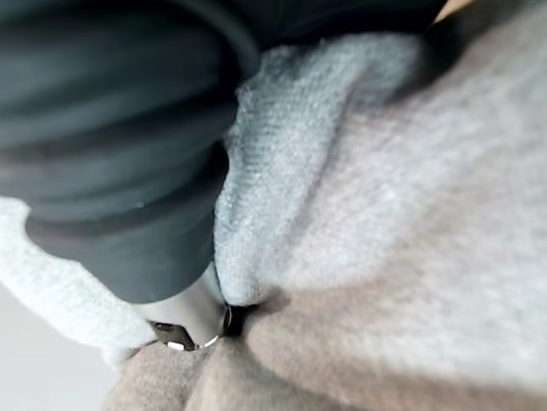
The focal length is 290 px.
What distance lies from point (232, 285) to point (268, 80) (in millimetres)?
51

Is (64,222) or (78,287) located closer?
(64,222)

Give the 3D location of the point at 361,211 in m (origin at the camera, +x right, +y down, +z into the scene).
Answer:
(0.019, 0.001, 0.064)

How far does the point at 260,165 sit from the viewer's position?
67 millimetres

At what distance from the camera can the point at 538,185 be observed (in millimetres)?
45

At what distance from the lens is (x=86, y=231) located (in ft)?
0.171

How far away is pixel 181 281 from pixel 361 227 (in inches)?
1.70

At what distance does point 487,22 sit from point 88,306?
11.2 centimetres

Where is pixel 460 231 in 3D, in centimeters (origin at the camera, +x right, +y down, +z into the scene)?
(3.2, 0.5, 5.2)

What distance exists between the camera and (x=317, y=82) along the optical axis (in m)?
0.063

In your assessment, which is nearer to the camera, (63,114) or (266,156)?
(63,114)

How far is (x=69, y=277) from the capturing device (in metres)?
0.075

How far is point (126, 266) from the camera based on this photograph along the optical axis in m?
0.059

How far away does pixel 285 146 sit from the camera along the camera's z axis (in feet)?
0.218

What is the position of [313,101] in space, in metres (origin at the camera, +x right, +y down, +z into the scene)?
(0.009, -0.023, 0.064)

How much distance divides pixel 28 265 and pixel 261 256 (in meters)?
0.062

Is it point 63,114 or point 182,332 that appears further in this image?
point 182,332

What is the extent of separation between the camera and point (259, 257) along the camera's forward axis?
7.2 cm

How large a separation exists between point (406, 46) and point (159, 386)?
111 millimetres

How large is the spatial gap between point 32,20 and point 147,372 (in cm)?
9.5

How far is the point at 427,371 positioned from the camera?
53mm
